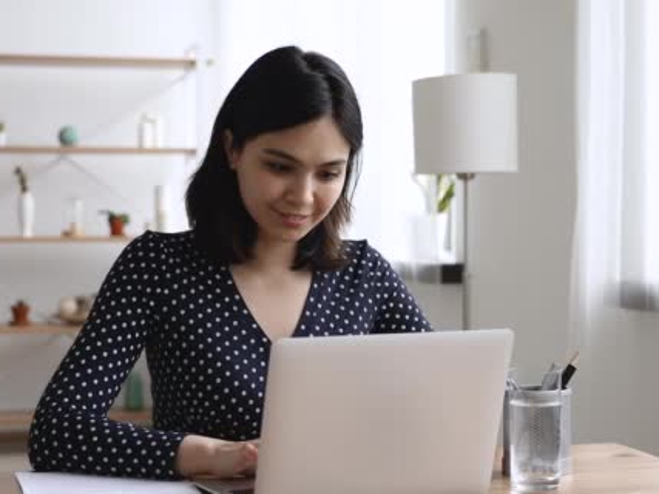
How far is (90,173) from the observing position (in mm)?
5509

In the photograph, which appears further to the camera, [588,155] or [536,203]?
[536,203]

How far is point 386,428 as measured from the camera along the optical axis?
4.14ft

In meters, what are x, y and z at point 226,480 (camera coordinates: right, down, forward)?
(-0.12, 0.27, 1.44)

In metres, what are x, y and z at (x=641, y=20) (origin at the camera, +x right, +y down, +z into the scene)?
(0.72, -0.52, 2.91)

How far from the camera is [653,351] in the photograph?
298 cm

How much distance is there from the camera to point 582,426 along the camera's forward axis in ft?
10.7

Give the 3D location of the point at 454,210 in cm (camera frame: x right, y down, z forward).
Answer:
(44, -13, 437)

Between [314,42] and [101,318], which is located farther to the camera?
[314,42]

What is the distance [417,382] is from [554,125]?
232cm

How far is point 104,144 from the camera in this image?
18.4 feet

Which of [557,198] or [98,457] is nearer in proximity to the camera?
[98,457]

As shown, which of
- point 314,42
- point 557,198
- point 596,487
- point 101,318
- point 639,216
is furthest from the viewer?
point 314,42

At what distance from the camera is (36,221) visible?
5536 millimetres

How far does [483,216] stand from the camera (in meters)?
4.01

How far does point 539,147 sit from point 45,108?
8.92 feet

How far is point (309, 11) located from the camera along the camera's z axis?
4929 millimetres

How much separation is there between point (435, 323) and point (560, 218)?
1.07 metres

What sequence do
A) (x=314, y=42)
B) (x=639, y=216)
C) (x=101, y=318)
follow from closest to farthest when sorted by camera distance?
(x=101, y=318)
(x=639, y=216)
(x=314, y=42)

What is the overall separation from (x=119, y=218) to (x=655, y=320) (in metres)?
2.91

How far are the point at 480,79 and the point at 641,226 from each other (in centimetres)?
59

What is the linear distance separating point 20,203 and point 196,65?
952mm

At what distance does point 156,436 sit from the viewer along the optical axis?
1526 millimetres
